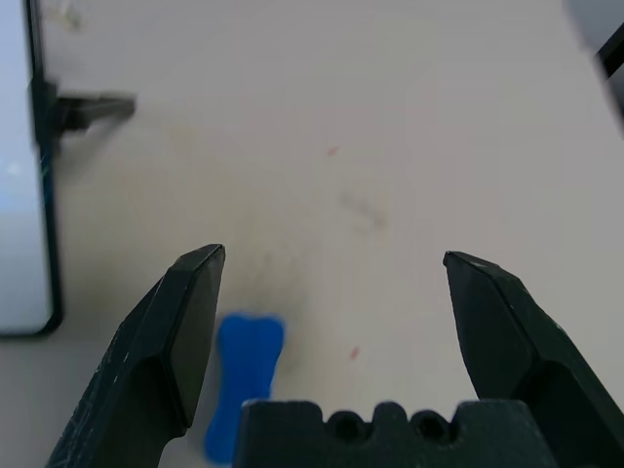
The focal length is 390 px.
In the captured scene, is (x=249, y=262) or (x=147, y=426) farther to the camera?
(x=249, y=262)

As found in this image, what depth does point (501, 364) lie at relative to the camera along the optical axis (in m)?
0.086

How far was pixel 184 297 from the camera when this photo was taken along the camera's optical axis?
0.086 m

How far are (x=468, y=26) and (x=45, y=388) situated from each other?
1.296 ft

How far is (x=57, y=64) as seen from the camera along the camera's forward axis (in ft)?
0.869

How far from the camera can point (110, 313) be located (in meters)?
0.184

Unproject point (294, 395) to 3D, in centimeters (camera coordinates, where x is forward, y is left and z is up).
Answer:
(17.6, 0.5, -7.4)

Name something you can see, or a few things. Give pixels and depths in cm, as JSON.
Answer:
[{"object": "eraser", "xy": [244, 375], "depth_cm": 16.4}]

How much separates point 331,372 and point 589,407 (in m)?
0.125

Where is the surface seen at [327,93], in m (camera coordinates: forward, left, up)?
(0.276, -0.015, 0.101)

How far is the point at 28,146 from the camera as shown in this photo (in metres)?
0.172

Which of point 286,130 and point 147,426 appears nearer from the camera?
point 147,426

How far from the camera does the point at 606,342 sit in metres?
0.199

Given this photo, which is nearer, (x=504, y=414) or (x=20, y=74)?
(x=504, y=414)

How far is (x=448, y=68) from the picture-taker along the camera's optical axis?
30.2cm

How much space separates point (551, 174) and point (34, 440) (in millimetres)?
317

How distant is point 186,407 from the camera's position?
83 millimetres

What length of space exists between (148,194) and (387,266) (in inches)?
5.55
